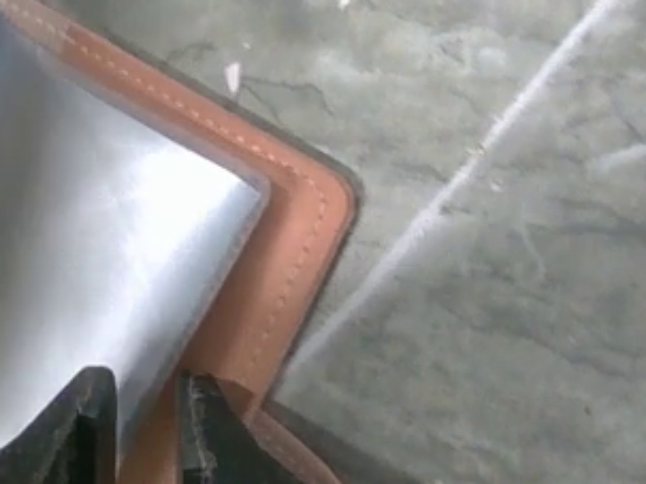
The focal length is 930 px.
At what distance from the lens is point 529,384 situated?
13.1cm

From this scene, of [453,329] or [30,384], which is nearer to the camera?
[453,329]

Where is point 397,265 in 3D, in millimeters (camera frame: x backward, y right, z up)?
(-137, 10, -4)

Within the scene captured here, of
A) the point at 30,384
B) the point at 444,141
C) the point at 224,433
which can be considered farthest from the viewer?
the point at 30,384

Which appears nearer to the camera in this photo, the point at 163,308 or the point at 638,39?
the point at 638,39

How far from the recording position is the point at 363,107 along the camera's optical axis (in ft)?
0.445

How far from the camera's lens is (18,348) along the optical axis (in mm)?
169

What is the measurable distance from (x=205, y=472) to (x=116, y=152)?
0.071m

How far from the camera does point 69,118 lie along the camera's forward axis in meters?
0.155

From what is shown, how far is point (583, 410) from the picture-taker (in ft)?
0.423

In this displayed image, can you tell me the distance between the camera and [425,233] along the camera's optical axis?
0.135 meters

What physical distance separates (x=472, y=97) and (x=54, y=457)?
72mm

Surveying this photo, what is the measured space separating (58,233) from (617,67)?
0.093 metres

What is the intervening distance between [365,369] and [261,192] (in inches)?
1.23

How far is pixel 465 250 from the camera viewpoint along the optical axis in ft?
0.435

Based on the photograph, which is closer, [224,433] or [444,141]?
[224,433]

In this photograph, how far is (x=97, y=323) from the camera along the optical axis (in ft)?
0.519

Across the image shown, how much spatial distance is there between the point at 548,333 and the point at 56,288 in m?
0.084

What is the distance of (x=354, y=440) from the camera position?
145mm

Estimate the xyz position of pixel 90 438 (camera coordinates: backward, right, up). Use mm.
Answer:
(-115, -30, -25)

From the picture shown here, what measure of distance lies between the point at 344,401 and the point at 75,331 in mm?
51

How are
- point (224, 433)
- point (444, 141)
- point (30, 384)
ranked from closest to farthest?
1. point (224, 433)
2. point (444, 141)
3. point (30, 384)

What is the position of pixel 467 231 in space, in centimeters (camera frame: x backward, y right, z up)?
(-13.2, 1.9, 0.1)
